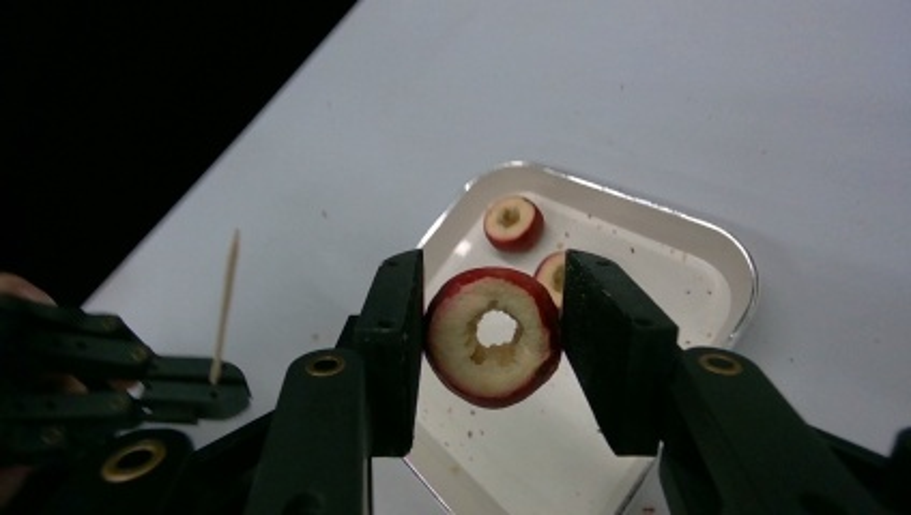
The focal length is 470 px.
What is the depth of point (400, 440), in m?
0.072
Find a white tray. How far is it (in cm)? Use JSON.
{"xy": [521, 458], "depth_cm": 18.9}
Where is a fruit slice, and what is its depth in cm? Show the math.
Position in the image: (490, 372)
Edges: (493, 267), (493, 406)
Size in pixels = 406 - 267 = 139 px
Physical size ≈ 2.5 cm
Depth = focal length * physical size / size in pixels = 470 * 2.5 / 139 = 8.5 cm
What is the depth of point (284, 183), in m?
0.397
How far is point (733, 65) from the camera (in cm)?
23.8
